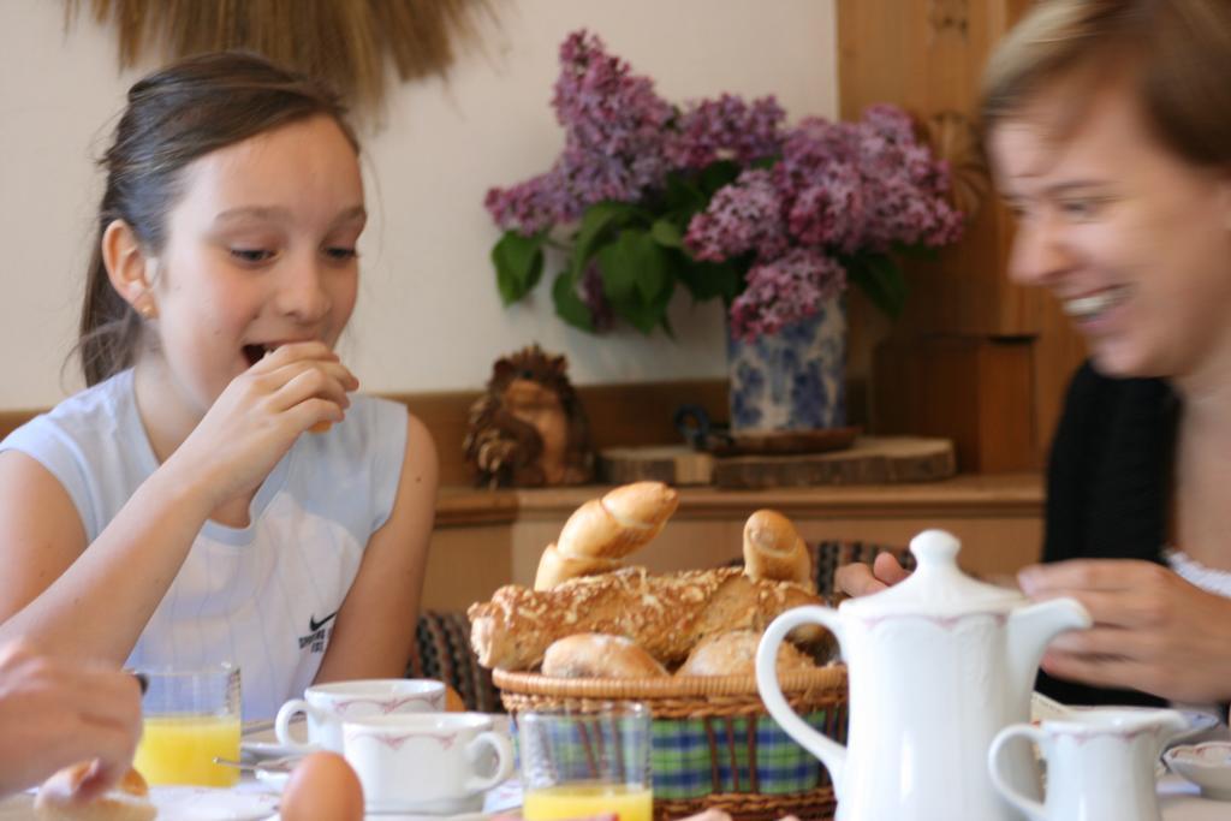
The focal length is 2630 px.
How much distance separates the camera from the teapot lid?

The distance from the camera to the teapot lid is 1.29 metres.

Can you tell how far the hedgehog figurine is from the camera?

The range from the camera to the hedgehog figurine is 2.67 metres.

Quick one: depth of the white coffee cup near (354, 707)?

From where the picture was taken, the white coffee cup near (354, 707) is about 1.53 metres away.

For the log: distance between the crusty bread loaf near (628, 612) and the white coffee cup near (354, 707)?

The actual distance between the crusty bread loaf near (628, 612) and the white coffee cup near (354, 707) is close to 0.19 metres.

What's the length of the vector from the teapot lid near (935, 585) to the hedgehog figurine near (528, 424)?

The estimated distance from the hedgehog figurine near (528, 424) to the teapot lid near (935, 585) is 1.40 metres.

